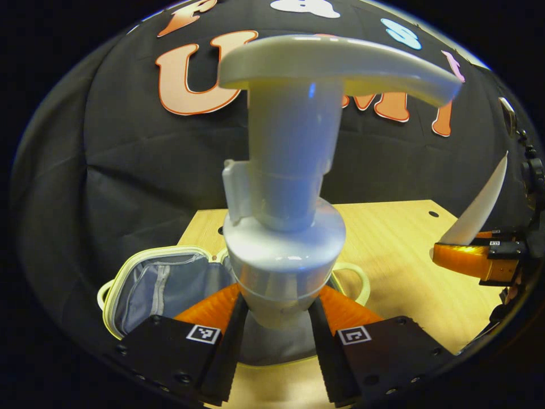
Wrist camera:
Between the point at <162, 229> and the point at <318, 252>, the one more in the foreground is the point at <318, 252>.
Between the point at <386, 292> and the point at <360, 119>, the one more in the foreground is the point at <386, 292>.
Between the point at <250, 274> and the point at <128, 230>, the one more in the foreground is the point at <250, 274>.
